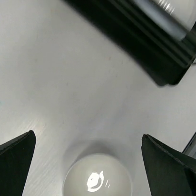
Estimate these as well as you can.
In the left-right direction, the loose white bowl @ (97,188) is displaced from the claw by 0.009 m right.
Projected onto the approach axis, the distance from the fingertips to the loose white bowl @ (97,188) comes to 0.041 m.
